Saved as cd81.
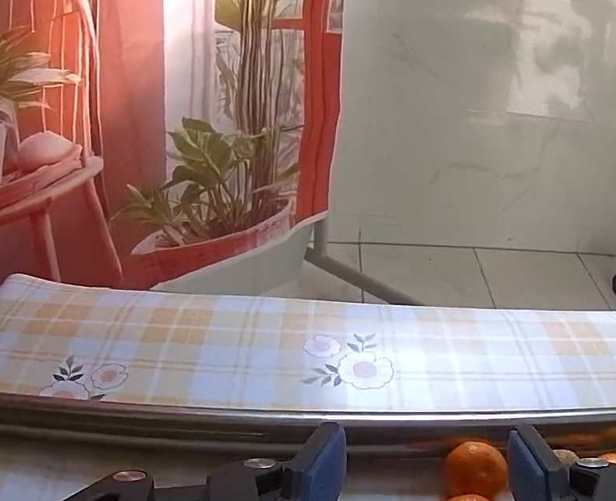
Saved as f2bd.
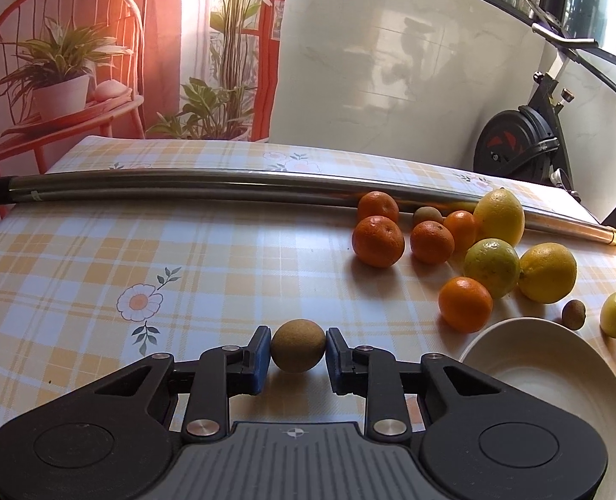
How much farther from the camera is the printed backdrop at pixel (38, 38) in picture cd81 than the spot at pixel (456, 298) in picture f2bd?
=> 1.6 ft
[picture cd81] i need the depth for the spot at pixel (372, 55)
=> 4.1 ft
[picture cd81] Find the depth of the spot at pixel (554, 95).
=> 4.2 ft
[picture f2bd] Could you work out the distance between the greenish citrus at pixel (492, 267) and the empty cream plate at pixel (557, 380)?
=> 0.3 ft
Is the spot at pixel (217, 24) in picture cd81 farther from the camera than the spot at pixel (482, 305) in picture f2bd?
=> Yes
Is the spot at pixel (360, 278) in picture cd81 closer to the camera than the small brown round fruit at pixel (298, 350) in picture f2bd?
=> No
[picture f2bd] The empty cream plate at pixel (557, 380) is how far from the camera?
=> 0.5 ft
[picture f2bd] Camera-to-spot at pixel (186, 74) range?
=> 2.4 ft
